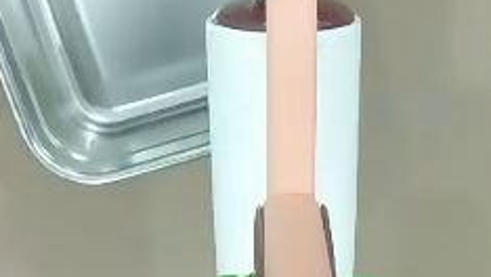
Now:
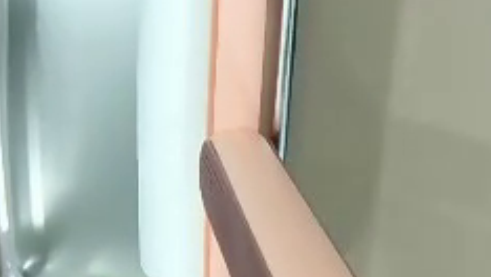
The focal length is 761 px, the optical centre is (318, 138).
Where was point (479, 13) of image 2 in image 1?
out of view
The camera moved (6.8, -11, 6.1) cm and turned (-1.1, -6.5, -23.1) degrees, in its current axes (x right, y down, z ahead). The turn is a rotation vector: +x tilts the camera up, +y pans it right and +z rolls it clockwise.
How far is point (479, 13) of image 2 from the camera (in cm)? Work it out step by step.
Match in image 1: out of view, so can't triangulate
Depth ~ 24.2 cm
